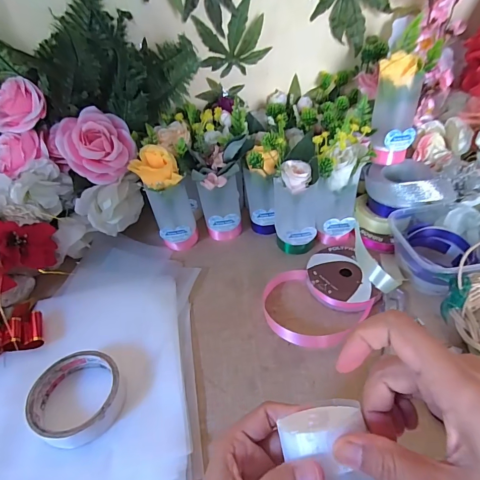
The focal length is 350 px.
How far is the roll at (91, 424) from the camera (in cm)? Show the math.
Endpoints: (26, 399), (125, 399)
Actual span ≈ 9.8 cm
Span in pixels = 125 - 26 = 99 px
Distance = focal length × actual span / span in pixels = 350 × 9.8 / 99 = 34.6 cm
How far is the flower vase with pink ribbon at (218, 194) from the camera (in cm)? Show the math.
Endpoints: (216, 141), (211, 237)
Actual span ≈ 13.8 cm
Span in pixels = √((216 - 211)² + (237 - 141)²) = 96 px
Distance = focal length × actual span / span in pixels = 350 × 13.8 / 96 = 50.3 cm
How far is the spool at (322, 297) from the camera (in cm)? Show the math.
Endpoints: (270, 328), (362, 271)
Actual span ≈ 13.3 cm
Span in pixels = √((362 - 270)² + (328 - 271)²) = 108 px
Distance = focal length × actual span / span in pixels = 350 × 13.3 / 108 = 43.1 cm
